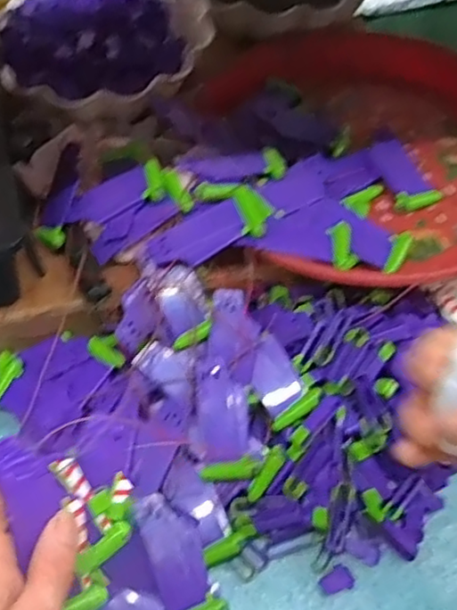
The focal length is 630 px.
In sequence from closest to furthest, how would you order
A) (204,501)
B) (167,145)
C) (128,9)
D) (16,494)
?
(16,494) → (204,501) → (167,145) → (128,9)

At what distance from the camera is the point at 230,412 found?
1.558ft

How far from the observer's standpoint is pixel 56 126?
60.2 cm

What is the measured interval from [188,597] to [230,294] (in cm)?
22.0

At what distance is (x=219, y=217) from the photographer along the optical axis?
0.50 metres

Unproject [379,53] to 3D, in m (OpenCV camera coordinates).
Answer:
(0.153, -0.260, 0.681)

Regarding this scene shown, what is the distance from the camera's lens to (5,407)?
1.649ft

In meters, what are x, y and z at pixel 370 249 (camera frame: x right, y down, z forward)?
(0.112, -0.045, 0.528)

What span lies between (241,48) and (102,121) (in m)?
0.24

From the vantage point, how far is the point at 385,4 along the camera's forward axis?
0.89 meters

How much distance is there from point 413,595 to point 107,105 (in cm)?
46.8

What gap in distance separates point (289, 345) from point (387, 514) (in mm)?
143

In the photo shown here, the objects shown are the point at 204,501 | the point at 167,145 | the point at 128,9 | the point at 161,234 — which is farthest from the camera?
the point at 128,9

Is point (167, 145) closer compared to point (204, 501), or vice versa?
point (204, 501)

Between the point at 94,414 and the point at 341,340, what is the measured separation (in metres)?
0.20

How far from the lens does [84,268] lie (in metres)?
0.51

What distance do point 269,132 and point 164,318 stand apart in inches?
8.44

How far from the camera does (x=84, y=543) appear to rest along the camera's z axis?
322 mm

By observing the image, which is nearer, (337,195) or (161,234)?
(161,234)

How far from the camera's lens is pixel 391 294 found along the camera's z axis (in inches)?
20.45

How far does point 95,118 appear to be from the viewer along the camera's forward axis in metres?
0.58

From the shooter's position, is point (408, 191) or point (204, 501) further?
point (408, 191)

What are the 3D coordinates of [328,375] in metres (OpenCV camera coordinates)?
(0.074, 0.053, 0.491)
